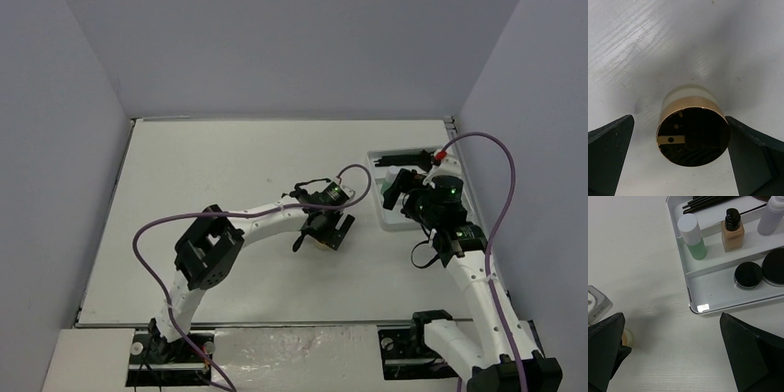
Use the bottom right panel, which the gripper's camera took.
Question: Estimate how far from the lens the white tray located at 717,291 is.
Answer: From the viewpoint of this photo, the white tray located at 717,291 is 31.7 centimeters away.

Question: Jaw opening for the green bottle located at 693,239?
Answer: The width across the green bottle located at 693,239 works out to 2.9 centimeters.

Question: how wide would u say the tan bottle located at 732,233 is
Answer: The real-world width of the tan bottle located at 732,233 is close to 3.5 centimeters.

